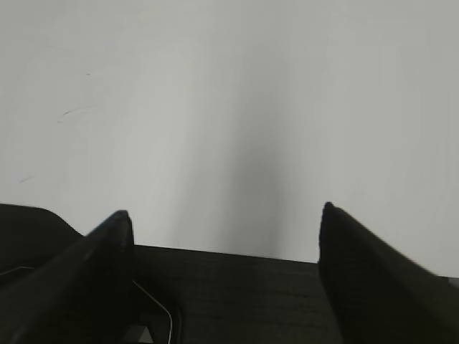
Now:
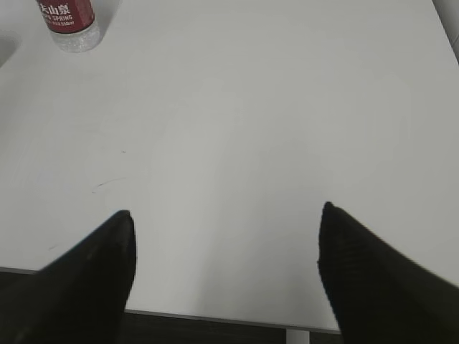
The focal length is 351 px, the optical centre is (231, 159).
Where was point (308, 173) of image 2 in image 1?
[290, 118]
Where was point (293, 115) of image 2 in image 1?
[281, 44]
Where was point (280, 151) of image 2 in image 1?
[263, 90]
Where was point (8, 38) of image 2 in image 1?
out of view
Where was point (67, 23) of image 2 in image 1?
out of view
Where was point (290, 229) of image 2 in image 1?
[265, 179]
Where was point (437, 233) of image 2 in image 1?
[408, 186]
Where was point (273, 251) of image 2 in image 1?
[247, 201]
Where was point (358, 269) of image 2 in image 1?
on the gripper
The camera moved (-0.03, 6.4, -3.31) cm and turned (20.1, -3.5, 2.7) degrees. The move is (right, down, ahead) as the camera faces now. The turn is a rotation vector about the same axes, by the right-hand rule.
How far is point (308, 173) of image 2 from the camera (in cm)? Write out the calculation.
In image 1: (290, 118)
Lens distortion: small
Without the rotation = (290, 118) rotated by (-20.1, 3.5, -2.7) degrees = (315, 240)
Disparity in y = 240 - 173 = 67 px
Pixels from centre = 240 - 159 = 81 px
Depth = (focal length · move down - pixels from centre · move ahead) / disparity = (351 · 6.4 - 81 · (-3.31)) / 67 = (2246.4 - (-268.11)) / 67 = 2514.51 / 67 = 37.5 cm
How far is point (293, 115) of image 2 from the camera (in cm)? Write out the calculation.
In image 1: (281, 44)
Lens distortion: small
Without the rotation = (281, 44) rotated by (-20.1, 3.5, -2.7) degrees = (298, 168)
Disparity in y = 168 - 115 = 53 px
Pixels from centre = 168 - 159 = 9 px
Depth = (focal length · move down - pixels from centre · move ahead) / disparity = (351 · 6.4 - 9 · (-3.31)) / 53 = (2246.4 - (-29.79)) / 53 = 2276.19 / 53 = 42.9 cm
